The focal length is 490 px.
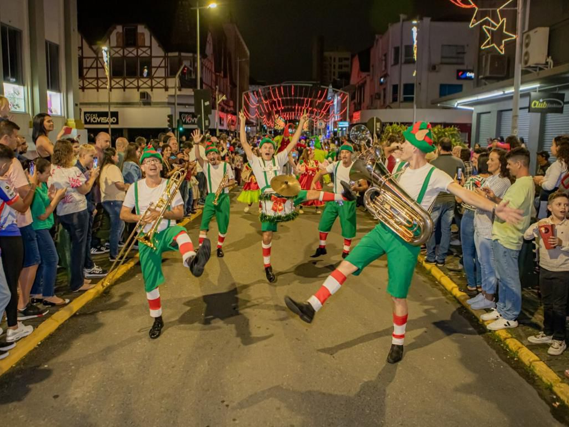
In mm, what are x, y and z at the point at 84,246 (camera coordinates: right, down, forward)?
(-2897, 480, 7053)

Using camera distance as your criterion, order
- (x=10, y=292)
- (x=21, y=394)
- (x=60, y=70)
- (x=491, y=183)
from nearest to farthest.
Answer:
(x=21, y=394)
(x=10, y=292)
(x=491, y=183)
(x=60, y=70)

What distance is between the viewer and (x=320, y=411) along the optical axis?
4.15 metres

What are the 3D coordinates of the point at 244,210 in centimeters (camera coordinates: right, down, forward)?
(-127, -10, 1542)

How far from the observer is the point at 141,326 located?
5.94m

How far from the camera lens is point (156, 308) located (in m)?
5.66

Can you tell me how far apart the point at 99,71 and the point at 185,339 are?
119ft

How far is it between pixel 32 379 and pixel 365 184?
4.31 meters

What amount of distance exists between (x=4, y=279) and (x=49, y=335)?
1.09 m

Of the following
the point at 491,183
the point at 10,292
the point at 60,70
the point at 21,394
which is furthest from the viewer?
the point at 60,70

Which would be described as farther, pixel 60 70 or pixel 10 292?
pixel 60 70

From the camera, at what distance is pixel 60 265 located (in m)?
8.10

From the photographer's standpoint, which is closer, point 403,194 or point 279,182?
point 403,194

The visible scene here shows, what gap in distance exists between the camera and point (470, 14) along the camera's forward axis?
1922 inches

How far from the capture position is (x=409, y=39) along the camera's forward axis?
5076 centimetres

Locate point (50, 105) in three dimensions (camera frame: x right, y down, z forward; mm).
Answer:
(-10010, -4595, 20733)

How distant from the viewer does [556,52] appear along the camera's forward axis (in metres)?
19.8

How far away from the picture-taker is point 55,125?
20495mm

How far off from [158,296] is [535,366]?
13.4 ft

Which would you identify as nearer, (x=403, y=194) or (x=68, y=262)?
(x=403, y=194)

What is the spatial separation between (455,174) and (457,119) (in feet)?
131

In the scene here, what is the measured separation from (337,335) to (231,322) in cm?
133

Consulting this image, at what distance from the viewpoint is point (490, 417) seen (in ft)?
13.7
